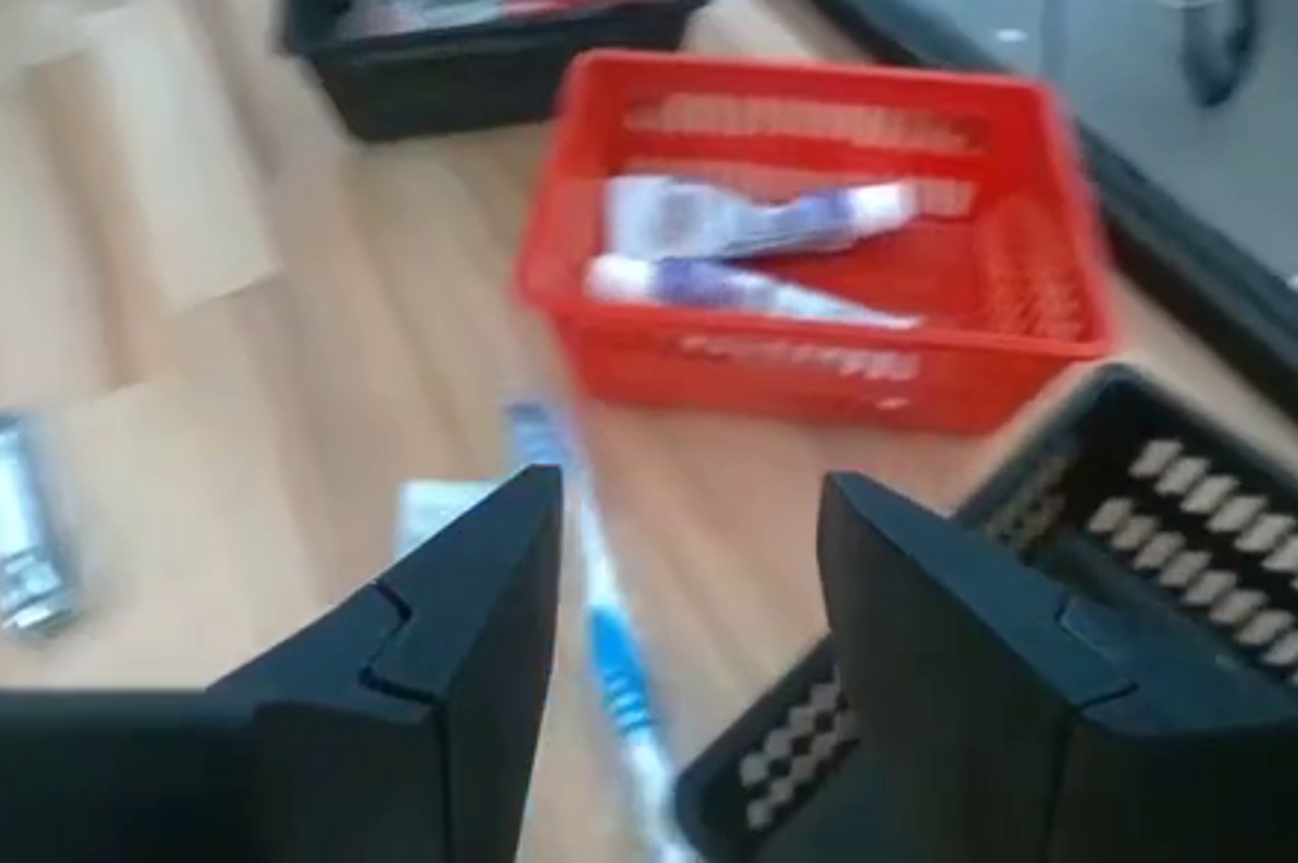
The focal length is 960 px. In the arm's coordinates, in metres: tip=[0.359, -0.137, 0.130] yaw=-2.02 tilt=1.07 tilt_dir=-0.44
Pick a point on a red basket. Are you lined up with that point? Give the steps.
Red basket: pixel (820, 248)
Going straight down, the gripper lands at: (690, 750)
Offset right in the picture ≈ 0.053 m
Offset up in the picture ≈ 0.174 m
Picture right, in the arm's axes = (cos(yaw), sin(yaw)) = (cos(-2.02), sin(-2.02)) = (-0.434, -0.901)
Picture up, in the arm's axes = (-sin(yaw), cos(yaw)) = (0.901, -0.434)
Move = offset right · picture right + offset up · picture up = 0.053 · (-0.434, -0.901) + 0.174 · (0.901, -0.434) = (0.134, -0.123) m
New position = tip + move = (0.359, -0.137) + (0.134, -0.123) = (0.493, -0.260) m
Distance to move = √(0.134² + (-0.123)²) = 0.182 m
Lined up (within 0.02 m)? 0.182 ≥ 0.02, so no
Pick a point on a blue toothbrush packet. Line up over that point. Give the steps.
Blue toothbrush packet: pixel (606, 614)
Going straight down, the gripper lands at: (690, 750)
Offset right in the picture ≈ -0.018 m
Offset up in the picture ≈ 0.047 m
Picture right, in the arm's axes = (cos(yaw), sin(yaw)) = (cos(-2.02), sin(-2.02)) = (-0.434, -0.901)
Picture up, in the arm's axes = (-sin(yaw), cos(yaw)) = (0.901, -0.434)
Move = offset right · picture right + offset up · picture up = -0.018 · (-0.434, -0.901) + 0.047 · (0.901, -0.434) = (0.050, -0.004) m
New position = tip + move = (0.359, -0.137) + (0.050, -0.004) = (0.409, -0.141) m
Distance to move = √(0.050² + (-0.004)²) = 0.050 m
Lined up before moving (within 0.02 m)? 0.050 ≥ 0.02, so no
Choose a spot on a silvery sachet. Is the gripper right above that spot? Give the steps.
Silvery sachet: pixel (7, 521)
Going straight down, the gripper lands at: (690, 750)
Offset right in the picture ≈ -0.184 m
Offset up in the picture ≈ 0.076 m
Picture right, in the arm's axes = (cos(yaw), sin(yaw)) = (cos(-2.02), sin(-2.02)) = (-0.434, -0.901)
Picture up, in the arm's axes = (-sin(yaw), cos(yaw)) = (0.901, -0.434)
Move = offset right · picture right + offset up · picture up = -0.184 · (-0.434, -0.901) + 0.076 · (0.901, -0.434) = (0.148, 0.133) m
New position = tip + move = (0.359, -0.137) + (0.148, 0.133) = (0.507, -0.004) m
Distance to move = √(0.148² + 0.133²) = 0.199 m
Lined up (within 0.02 m)? 0.199 ≥ 0.02, so no
